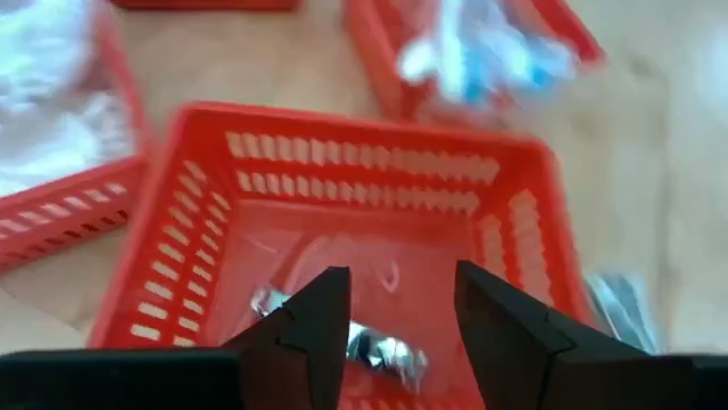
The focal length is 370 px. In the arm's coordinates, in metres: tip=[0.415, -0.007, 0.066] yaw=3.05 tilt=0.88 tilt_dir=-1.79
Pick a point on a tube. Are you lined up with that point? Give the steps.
Tube: pixel (381, 349)
Going straight down, the gripper lands at: (367, 324)
Gap right in the picture ≈ 0.007 m
Gap up in the picture ≈ -0.009 m
Picture right, in the arm's axes = (cos(yaw), sin(yaw)) = (cos(3.05), sin(3.05)) = (-0.996, 0.091)
Picture up, in the arm's axes = (-sin(yaw), cos(yaw)) = (-0.091, -0.996)
Move = gap right · picture right + gap up · picture up = 0.007 · (-0.996, 0.091) + (-0.009) · (-0.091, -0.996) = (-0.006, 0.010) m
New position = tip + move = (0.415, -0.007) + (-0.006, 0.010) = (0.409, 0.003) m
Distance to move = √((-0.006)² + 0.010²) = 0.012 m
Lined up (within 0.02 m)? 0.012 < 0.02, so yes
